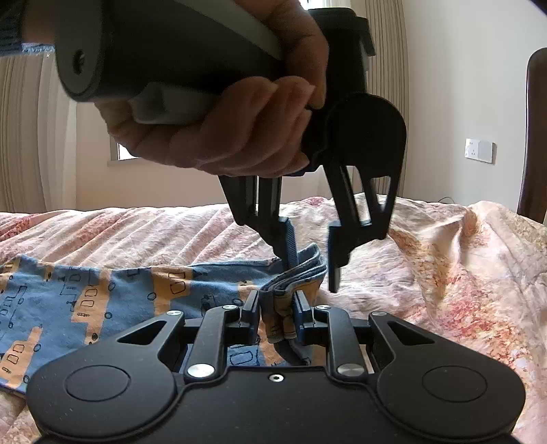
I'm checking: pixel x=245, y=227 further than 5.5 inches from the camera? (Y/N)
Answer: Y
Answer this for the image: pixel x=437, y=91 closer to the camera than pixel x=120, y=198? (Y/N)
Answer: Y
How far from the camera would you say pixel x=276, y=118 is? Answer in a sentence.
Answer: I'd say 3.0 inches.
what is distance of pixel x=346, y=157 to the camera
Tell me briefly.
Answer: About 5.0 inches from the camera.
What's the z-distance of pixel x=384, y=341 from the camera? Answer in a sentence.
Answer: Pixel x=384, y=341 sits about 2.6 inches away.
What depth would a depth sensor at the camera report for pixel x=230, y=142? Tell me briefly.
Answer: Approximately 2.8 inches.
Between pixel x=276, y=118 and pixel x=384, y=341, how far is it? Answer in a sentence.
Answer: They're about 3.0 inches apart.
